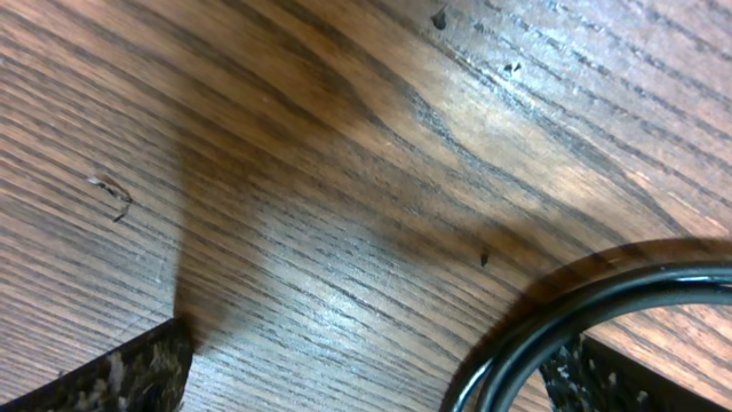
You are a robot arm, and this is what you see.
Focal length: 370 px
Is the spot at (313, 378) farther from the camera than the spot at (271, 107), or is it the other way around?
the spot at (313, 378)
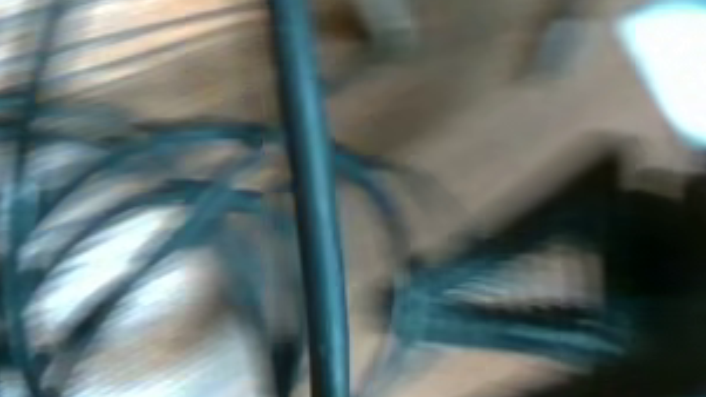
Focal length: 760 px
Is the spot at (116, 135) farther from the camera than the spot at (261, 290), or is it the other way around?
the spot at (261, 290)
